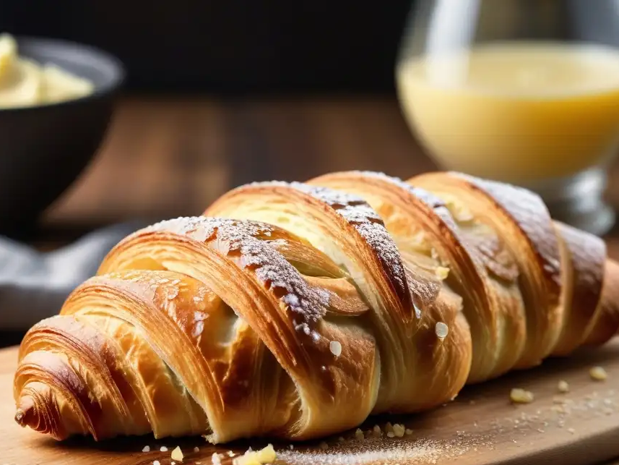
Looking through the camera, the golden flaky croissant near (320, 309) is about 0.395 m away.
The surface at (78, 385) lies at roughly 0.393 m from the camera.
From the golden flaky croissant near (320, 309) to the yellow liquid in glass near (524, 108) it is 0.233 m.
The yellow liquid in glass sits 0.606 m from the camera.
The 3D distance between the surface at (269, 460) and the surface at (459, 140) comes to 0.265 m.
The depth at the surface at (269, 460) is 0.392 m.
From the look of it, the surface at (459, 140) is 0.632 m from the camera.
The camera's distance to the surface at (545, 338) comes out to 0.447 m.
